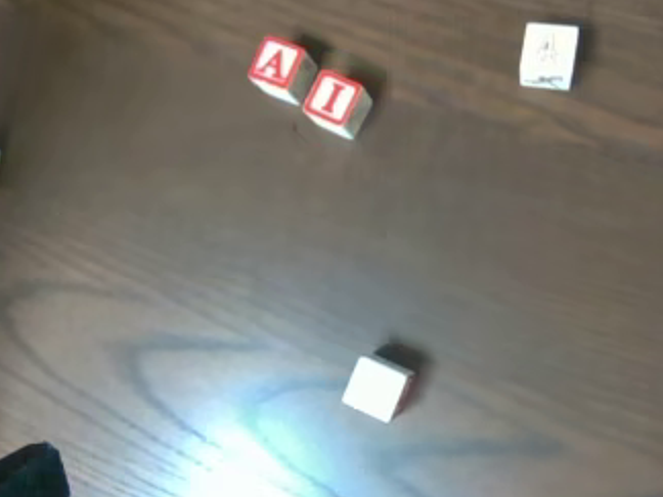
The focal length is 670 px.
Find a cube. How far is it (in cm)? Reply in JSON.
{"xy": [338, 103], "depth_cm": 41.2}
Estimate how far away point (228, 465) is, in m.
0.432
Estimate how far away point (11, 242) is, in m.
0.487
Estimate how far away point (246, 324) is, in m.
0.440
